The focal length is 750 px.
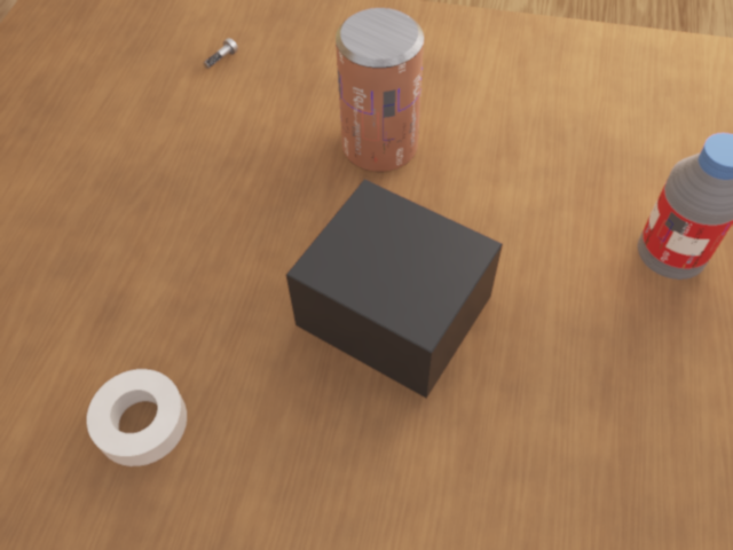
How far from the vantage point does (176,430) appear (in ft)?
1.654

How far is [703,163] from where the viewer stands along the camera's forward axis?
501mm

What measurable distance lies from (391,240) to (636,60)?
1.182 ft

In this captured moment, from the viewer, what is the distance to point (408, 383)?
0.524 meters

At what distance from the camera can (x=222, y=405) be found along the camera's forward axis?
52.7 cm

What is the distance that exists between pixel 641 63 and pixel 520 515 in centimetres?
45.4

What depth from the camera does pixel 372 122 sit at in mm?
590

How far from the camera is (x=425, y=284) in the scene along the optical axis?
49.7 cm

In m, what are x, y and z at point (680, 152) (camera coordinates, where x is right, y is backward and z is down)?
(0.272, -0.650, -0.106)

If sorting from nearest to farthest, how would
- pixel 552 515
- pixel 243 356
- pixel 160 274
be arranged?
pixel 552 515 → pixel 243 356 → pixel 160 274

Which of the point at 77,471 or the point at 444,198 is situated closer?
the point at 77,471

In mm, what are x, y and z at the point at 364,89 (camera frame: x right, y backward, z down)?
(-1, -564, -139)

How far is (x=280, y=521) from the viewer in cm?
48.2

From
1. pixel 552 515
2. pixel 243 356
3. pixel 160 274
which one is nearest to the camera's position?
pixel 552 515

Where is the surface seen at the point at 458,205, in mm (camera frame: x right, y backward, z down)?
(76, -622, -57)

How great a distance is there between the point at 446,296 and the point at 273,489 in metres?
0.170

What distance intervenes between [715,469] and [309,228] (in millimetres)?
343

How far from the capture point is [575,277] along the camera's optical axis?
581mm

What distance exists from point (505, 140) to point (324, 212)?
0.576 ft

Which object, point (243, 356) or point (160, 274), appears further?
point (160, 274)

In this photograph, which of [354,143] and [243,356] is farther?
[354,143]

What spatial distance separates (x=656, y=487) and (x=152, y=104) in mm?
528

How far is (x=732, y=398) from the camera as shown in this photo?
1.716ft
